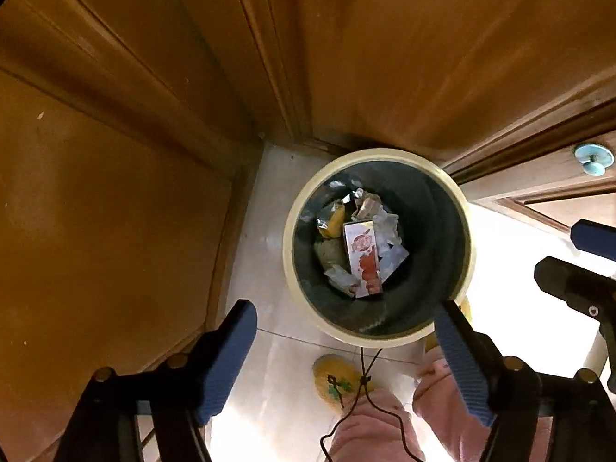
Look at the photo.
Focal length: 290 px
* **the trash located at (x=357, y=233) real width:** 47 mm
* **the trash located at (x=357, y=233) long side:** 129 mm
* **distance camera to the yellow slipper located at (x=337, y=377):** 514 mm
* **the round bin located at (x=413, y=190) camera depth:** 404 mm
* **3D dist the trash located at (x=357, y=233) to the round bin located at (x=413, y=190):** 122 mm
